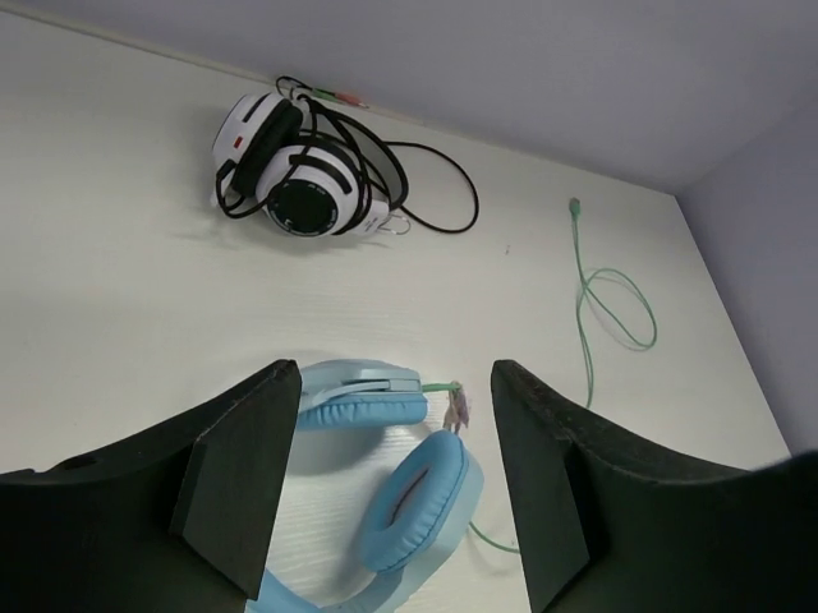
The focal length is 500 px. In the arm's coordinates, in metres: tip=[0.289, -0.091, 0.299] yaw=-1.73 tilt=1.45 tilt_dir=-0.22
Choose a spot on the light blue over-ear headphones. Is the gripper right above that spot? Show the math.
Light blue over-ear headphones: at (418, 514)
Where the gripper would land: (235, 515)
Offset right in the image: about 0.111 m
Offset up in the image: about -0.003 m
Image right, in the arm's axes = (cos(yaw), sin(yaw)) = (cos(-1.73), sin(-1.73)) = (-0.159, -0.987)
Image up, in the arm's axes = (-sin(yaw), cos(yaw)) = (0.987, -0.159)
Move = offset right * image right + offset up * image up = 0.111 * (-0.159, -0.987) + (-0.003) * (0.987, -0.159) = (-0.021, -0.109) m
Goal = tip + move = (0.289, -0.091) + (-0.021, -0.109) = (0.268, -0.200) m
Length of the move = sqrt((-0.021)^2 + (-0.109)^2) = 0.111 m
Lined up (within 0.02 m)? 0.111 >= 0.02, so no
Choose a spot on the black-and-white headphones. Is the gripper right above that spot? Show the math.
Black-and-white headphones: at (311, 166)
Where the gripper would land: (235, 515)
Offset right in the image: about 0.003 m
Offset up in the image: about 0.279 m
Image right, in the arm's axes = (cos(yaw), sin(yaw)) = (cos(-1.73), sin(-1.73)) = (-0.159, -0.987)
Image up, in the arm's axes = (-sin(yaw), cos(yaw)) = (0.987, -0.159)
Move = offset right * image right + offset up * image up = 0.003 * (-0.159, -0.987) + 0.279 * (0.987, -0.159) = (0.275, -0.047) m
Goal = tip + move = (0.289, -0.091) + (0.275, -0.047) = (0.564, -0.138) m
Length of the move = sqrt(0.275^2 + (-0.047)^2) = 0.279 m
Lined up (within 0.02 m)? 0.279 >= 0.02, so no
